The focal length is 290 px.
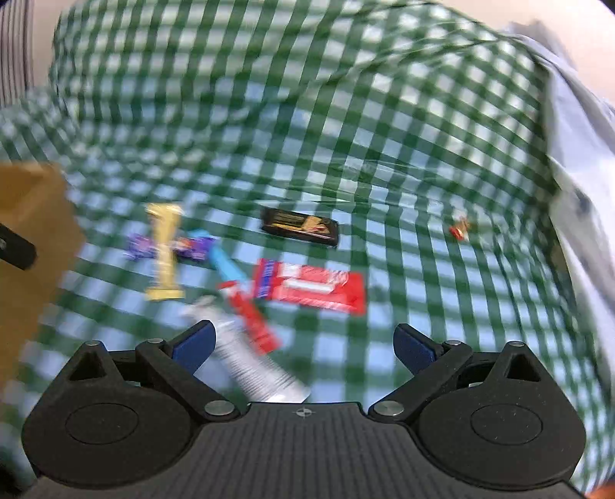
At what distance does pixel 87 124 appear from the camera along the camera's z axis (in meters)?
0.496

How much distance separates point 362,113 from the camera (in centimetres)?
48.4

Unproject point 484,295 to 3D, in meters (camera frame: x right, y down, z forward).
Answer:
(0.294, 0.063, 0.402)

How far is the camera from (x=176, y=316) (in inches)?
11.67

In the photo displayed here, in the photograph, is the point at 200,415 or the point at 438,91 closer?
the point at 200,415

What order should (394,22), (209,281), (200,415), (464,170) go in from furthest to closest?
(464,170) → (394,22) → (209,281) → (200,415)

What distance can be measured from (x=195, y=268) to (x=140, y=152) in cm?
34.8

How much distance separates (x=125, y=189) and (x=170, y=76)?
25.1cm

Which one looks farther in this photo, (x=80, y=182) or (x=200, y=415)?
(x=80, y=182)

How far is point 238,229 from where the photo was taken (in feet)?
1.341

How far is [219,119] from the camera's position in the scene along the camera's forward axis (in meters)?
0.495

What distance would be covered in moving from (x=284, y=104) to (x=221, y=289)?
0.360m

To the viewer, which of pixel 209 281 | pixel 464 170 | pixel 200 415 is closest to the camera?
pixel 200 415

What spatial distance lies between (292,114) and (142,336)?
1.456 feet

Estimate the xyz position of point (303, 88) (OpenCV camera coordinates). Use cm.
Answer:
(-0.3, -31.2, 46.7)

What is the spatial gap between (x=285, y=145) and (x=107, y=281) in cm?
38.7

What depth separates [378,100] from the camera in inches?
18.52

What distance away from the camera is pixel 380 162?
20.60 inches

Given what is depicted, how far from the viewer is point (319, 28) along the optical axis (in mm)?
407

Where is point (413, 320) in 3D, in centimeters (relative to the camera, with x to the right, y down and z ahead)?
(14.0, 8.2, 34.6)

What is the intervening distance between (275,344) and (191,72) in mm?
519

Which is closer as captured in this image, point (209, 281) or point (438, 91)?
point (209, 281)

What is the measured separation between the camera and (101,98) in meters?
0.461
